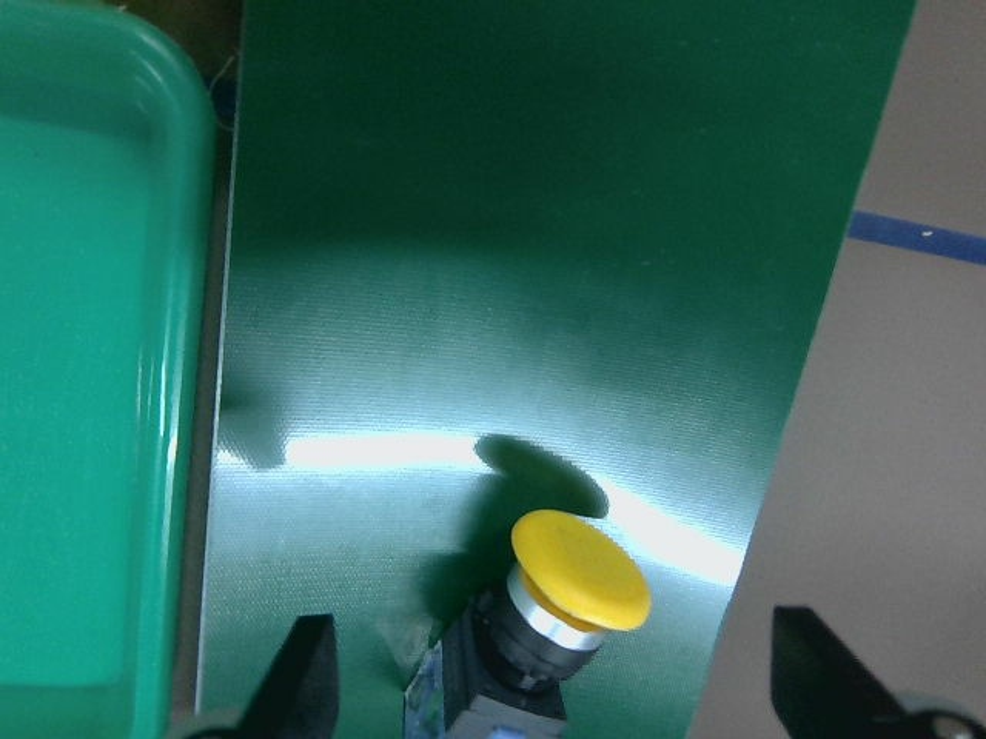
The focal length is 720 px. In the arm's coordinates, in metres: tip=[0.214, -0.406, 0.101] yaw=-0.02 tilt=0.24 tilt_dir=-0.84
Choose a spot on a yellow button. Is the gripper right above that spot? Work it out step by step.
Yellow button: pixel (576, 568)
Spot straight below the gripper: (543, 613)
Offset right in the image: about 0.008 m
Offset up in the image: about 0.009 m
Image right, in the arm's axes = (cos(yaw), sin(yaw)) = (cos(-0.02), sin(-0.02)) = (1.000, -0.020)
Image up, in the arm's axes = (-sin(yaw), cos(yaw)) = (0.020, 1.000)
Move = offset right * image right + offset up * image up = 0.008 * (1.000, -0.020) + 0.009 * (0.020, 1.000) = (0.008, 0.009) m
Goal = tip + move = (0.214, -0.406) + (0.008, 0.009) = (0.222, -0.397) m
Length of the move = sqrt(0.008^2 + 0.009^2) = 0.012 m
Lined up (within 0.02 m)? 0.012 < 0.02, so yes
